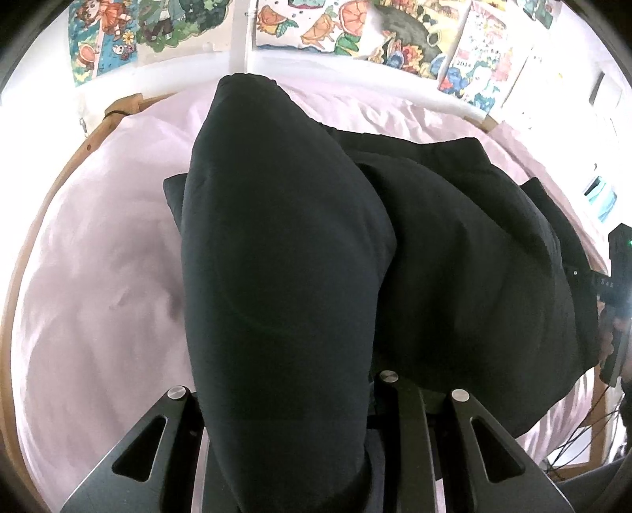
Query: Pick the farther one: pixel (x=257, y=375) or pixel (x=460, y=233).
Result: pixel (x=460, y=233)
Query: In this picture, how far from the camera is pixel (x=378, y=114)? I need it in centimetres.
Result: 45.6
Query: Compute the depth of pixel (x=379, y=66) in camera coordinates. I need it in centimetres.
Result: 47.4
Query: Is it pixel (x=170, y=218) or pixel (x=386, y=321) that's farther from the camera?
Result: pixel (x=170, y=218)
